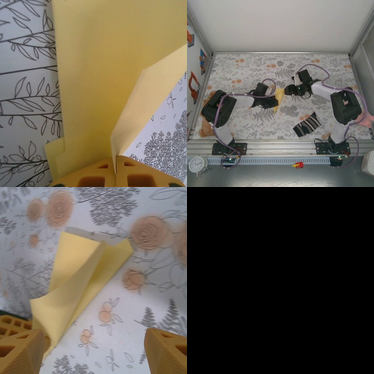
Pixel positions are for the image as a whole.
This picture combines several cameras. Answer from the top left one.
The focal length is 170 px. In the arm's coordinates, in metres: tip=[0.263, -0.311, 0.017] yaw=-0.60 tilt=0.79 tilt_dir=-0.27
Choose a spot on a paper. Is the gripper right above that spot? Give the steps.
Paper: pixel (119, 64)
Spot straight below the gripper: (106, 159)
Gap right in the picture ≈ 0.001 m
Gap up in the picture ≈ 0.055 m
Picture right, in the arm's axes = (cos(yaw), sin(yaw)) = (cos(-0.60), sin(-0.60)) = (0.825, -0.565)
Picture up, in the arm's axes = (-sin(yaw), cos(yaw)) = (0.565, 0.825)
Move = gap right · picture right + gap up · picture up = 0.001 · (0.825, -0.565) + 0.055 · (0.565, 0.825) = (0.032, 0.045) m
New position = tip + move = (0.263, -0.311) + (0.032, 0.045) = (0.295, -0.266) m
Length of the move = √(0.032² + 0.045²) = 0.055 m
Lined up (within 0.02 m)? 0.055 ≥ 0.02, so no
